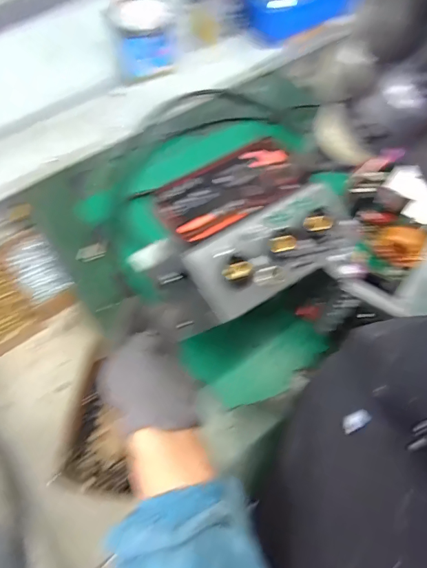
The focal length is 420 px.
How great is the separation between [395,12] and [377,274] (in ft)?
1.48

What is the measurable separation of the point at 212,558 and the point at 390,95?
27.3cm

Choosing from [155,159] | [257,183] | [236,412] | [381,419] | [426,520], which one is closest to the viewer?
[426,520]

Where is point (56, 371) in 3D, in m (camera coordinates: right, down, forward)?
(-0.243, 0.136, 0.642)

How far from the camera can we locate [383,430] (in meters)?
0.19

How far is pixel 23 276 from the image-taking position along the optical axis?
26.63 inches

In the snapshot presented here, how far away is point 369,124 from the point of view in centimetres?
21.0

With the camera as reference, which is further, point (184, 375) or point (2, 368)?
point (2, 368)

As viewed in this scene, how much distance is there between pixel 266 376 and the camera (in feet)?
2.00

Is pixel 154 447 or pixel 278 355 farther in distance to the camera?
pixel 278 355

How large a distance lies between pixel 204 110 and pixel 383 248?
43.3 centimetres

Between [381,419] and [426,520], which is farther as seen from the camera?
[381,419]

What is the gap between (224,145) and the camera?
0.78 m

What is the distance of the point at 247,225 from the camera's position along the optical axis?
1.268 feet

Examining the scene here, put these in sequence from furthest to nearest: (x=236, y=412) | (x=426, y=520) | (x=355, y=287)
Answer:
(x=236, y=412) > (x=355, y=287) > (x=426, y=520)

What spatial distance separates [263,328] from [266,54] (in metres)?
0.65

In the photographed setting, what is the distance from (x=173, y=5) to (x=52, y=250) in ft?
1.84

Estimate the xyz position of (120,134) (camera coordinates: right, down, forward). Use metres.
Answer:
(-0.177, -0.284, 0.778)

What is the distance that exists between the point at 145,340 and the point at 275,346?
28.8cm

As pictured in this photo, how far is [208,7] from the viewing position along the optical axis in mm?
830

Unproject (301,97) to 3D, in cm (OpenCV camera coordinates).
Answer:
(17.4, -36.9, 82.4)

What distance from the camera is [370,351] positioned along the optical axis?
0.21 metres

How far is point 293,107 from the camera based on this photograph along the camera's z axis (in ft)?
2.66
